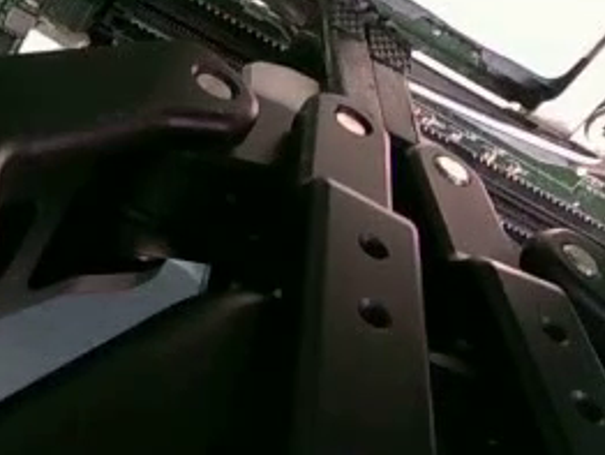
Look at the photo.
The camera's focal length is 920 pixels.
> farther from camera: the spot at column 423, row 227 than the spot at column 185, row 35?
no
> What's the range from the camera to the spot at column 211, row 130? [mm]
108
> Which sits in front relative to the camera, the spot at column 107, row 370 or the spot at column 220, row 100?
spot at column 107, row 370
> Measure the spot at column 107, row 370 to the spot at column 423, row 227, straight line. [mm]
51
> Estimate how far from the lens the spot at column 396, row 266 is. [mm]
95
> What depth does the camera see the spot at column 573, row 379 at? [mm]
90
